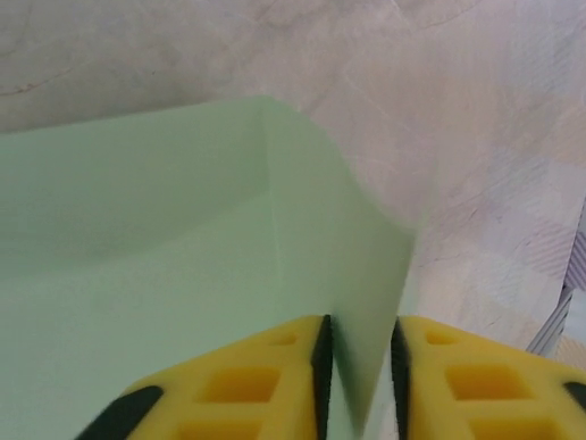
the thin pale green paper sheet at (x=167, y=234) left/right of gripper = Left.
